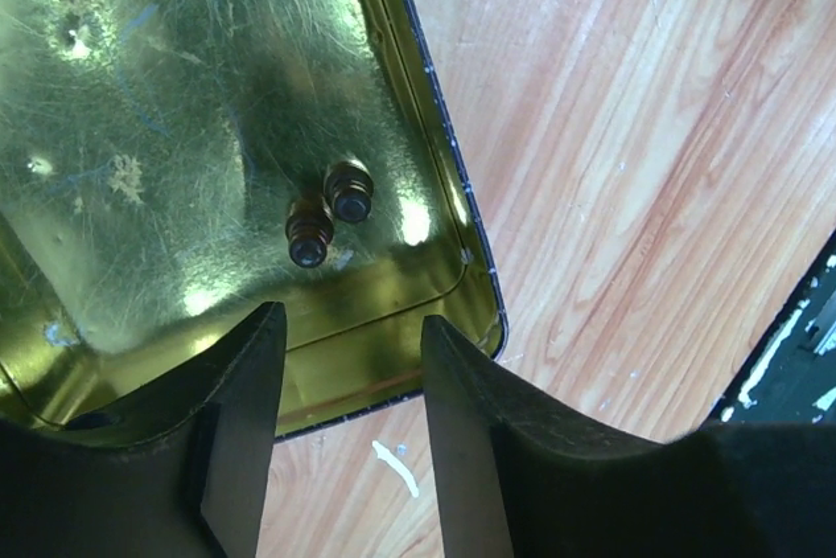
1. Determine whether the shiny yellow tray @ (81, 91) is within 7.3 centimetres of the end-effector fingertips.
No.
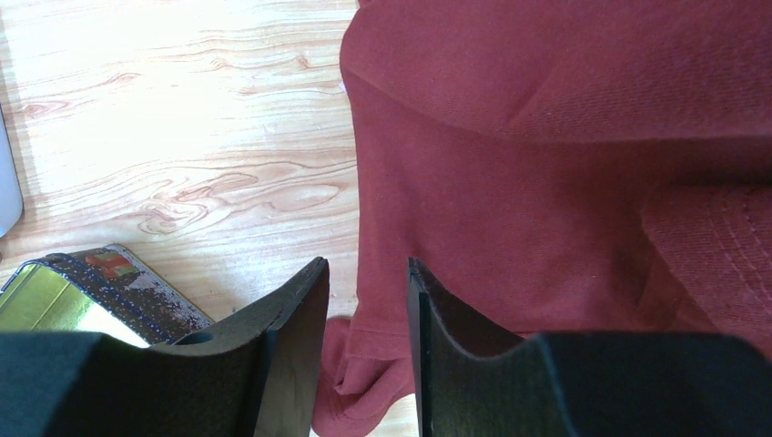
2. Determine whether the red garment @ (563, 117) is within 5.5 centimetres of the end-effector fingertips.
No.
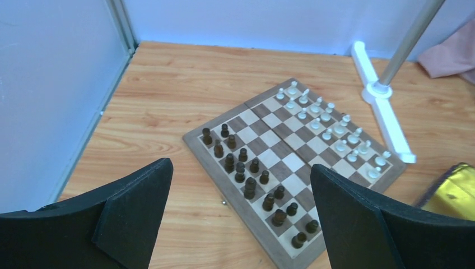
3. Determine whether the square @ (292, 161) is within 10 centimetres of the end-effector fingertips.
No.
